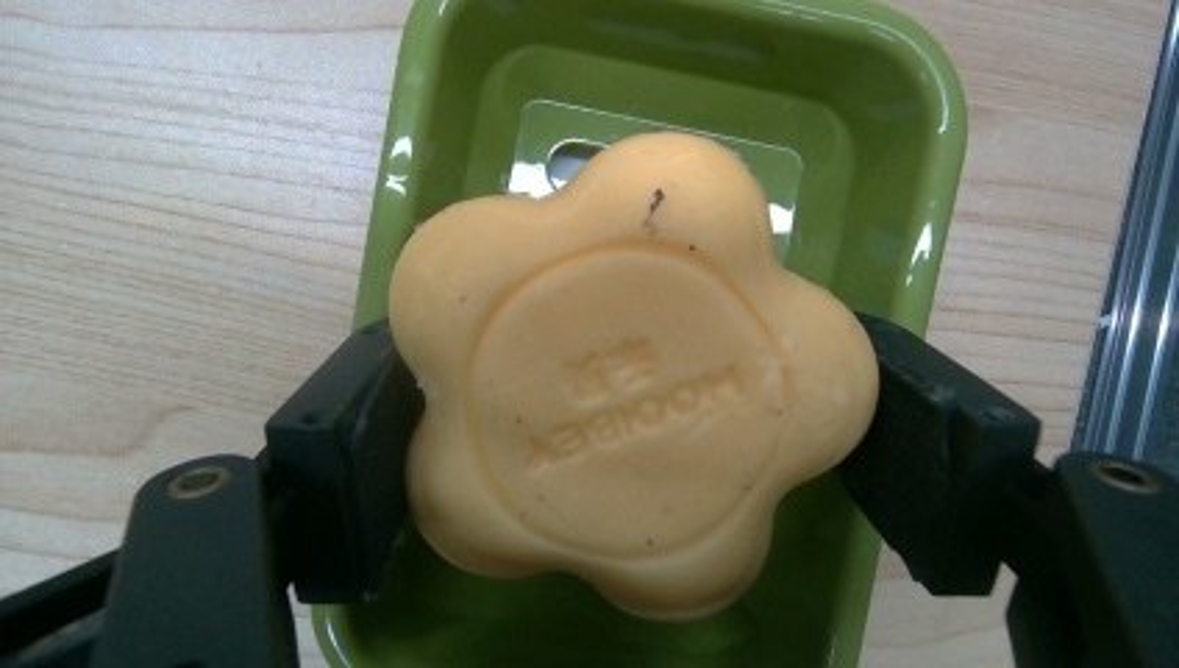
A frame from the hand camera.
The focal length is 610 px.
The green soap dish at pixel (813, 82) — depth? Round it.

Depth: 11 cm.

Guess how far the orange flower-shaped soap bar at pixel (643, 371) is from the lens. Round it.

Close to 7 cm.

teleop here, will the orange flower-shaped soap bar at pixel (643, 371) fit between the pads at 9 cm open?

Yep

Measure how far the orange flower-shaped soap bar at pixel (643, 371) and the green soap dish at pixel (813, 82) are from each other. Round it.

The distance is about 8 cm.

